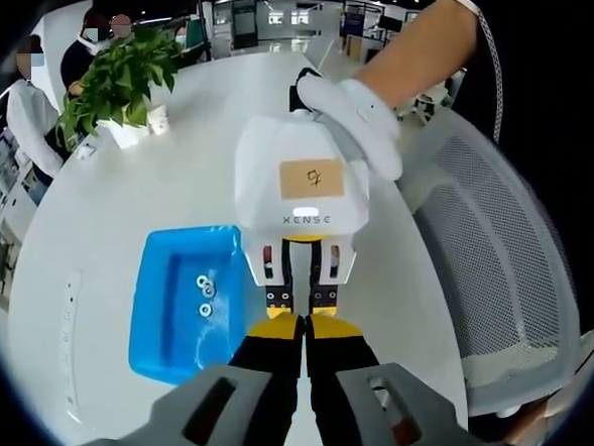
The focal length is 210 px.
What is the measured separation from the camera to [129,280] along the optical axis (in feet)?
0.747

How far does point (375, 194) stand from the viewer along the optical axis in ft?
1.050

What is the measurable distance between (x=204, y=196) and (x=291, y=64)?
966 mm

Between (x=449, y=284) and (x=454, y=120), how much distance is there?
0.247 m

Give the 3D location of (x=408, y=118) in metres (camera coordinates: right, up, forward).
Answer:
(1.296, 1.213, 2.018)

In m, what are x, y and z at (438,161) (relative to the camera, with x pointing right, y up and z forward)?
(0.228, 0.098, 0.281)

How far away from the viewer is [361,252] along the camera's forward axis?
26.0 centimetres

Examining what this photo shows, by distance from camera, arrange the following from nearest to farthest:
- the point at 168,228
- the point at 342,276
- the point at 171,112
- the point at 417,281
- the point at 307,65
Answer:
the point at 342,276 → the point at 417,281 → the point at 168,228 → the point at 171,112 → the point at 307,65

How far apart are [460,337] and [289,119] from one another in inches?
12.82

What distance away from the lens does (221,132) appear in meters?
0.436

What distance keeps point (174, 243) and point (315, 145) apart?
22.5cm

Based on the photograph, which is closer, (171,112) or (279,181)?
(279,181)

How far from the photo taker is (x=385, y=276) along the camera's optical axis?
0.240 m

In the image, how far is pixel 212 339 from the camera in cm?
19.3

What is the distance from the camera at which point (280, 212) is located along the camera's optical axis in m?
0.085

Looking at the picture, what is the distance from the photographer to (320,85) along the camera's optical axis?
78mm

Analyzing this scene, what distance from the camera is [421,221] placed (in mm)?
310

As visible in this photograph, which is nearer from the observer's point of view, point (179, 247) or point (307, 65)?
point (179, 247)

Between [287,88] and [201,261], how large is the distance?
62.1 centimetres

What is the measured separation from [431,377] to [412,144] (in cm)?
35.2

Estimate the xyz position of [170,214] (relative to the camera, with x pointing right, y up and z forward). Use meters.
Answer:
(-0.201, 0.013, 0.297)

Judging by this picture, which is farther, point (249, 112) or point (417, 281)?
point (249, 112)

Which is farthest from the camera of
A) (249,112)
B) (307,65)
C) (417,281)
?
(307,65)
